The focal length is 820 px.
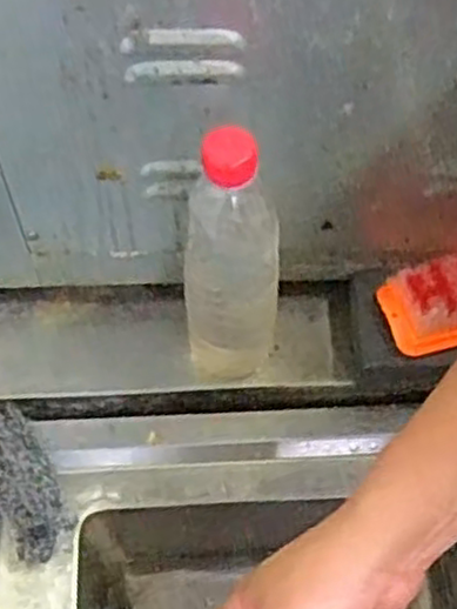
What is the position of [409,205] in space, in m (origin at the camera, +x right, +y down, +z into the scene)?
(0.133, -0.071, 0.611)

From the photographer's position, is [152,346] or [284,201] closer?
[284,201]

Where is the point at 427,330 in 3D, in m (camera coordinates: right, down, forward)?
(0.147, 0.021, 0.604)

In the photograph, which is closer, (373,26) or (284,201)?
(373,26)

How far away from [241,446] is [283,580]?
0.767 feet

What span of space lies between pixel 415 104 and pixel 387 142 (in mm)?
34

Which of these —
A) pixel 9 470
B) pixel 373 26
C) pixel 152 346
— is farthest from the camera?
pixel 152 346

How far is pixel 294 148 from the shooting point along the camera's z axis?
0.565 m

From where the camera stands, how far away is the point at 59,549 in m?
0.606

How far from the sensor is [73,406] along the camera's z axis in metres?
0.662

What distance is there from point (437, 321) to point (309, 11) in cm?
23.5

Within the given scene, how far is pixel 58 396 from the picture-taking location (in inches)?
25.86

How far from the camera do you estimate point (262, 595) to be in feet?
1.392

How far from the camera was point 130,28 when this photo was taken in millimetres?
489

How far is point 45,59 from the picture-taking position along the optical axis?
505 millimetres

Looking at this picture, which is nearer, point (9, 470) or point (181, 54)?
point (181, 54)

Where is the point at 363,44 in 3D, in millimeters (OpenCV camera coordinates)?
(79, -149, 500)

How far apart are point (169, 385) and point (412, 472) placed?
0.291 meters

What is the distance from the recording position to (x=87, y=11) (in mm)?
480

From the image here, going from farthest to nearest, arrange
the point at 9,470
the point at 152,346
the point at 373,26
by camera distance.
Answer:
1. the point at 152,346
2. the point at 9,470
3. the point at 373,26

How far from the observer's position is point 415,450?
406 millimetres

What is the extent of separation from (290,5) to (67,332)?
0.327m

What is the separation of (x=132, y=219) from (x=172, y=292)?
101 mm
